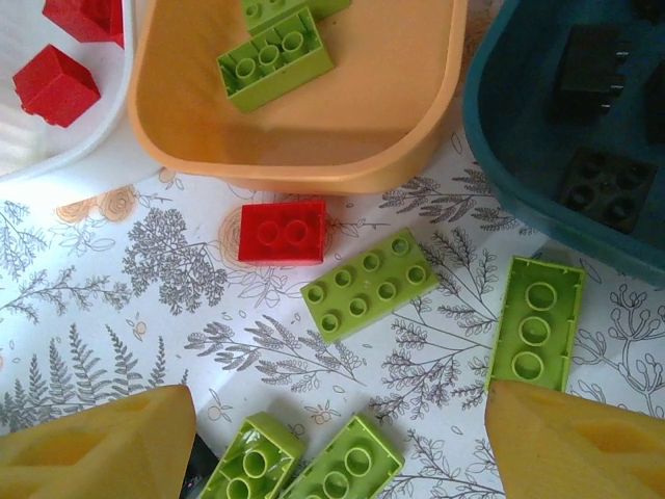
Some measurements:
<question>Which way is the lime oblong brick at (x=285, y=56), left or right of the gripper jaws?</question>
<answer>left</answer>
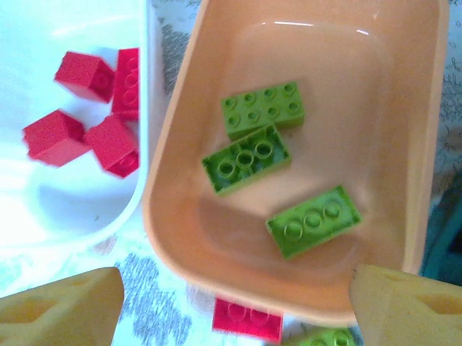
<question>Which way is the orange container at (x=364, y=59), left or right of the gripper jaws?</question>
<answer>right</answer>
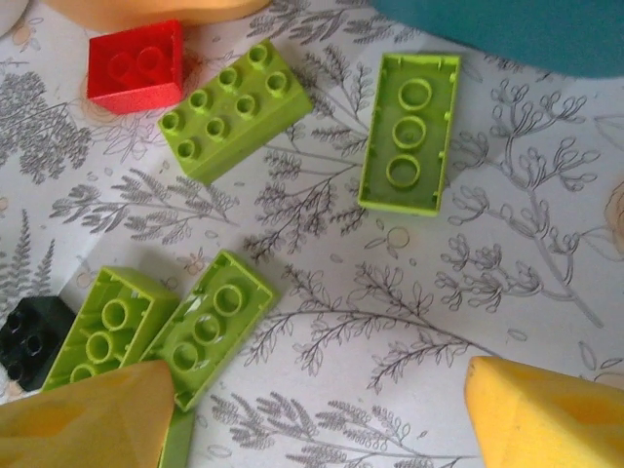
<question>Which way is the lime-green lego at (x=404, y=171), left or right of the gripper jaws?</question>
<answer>right</answer>
